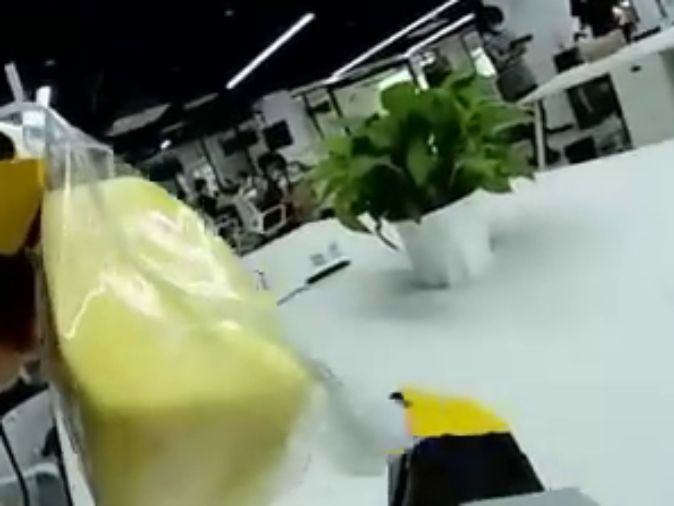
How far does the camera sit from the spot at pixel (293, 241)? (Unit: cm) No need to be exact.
169 centimetres

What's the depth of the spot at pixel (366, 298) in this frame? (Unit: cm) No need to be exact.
88 centimetres

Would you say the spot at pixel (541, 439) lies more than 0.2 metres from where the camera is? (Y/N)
Y

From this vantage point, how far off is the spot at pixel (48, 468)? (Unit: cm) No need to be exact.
90 centimetres

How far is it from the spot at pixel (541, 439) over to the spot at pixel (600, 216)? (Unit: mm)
489 millimetres

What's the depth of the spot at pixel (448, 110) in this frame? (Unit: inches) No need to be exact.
27 inches

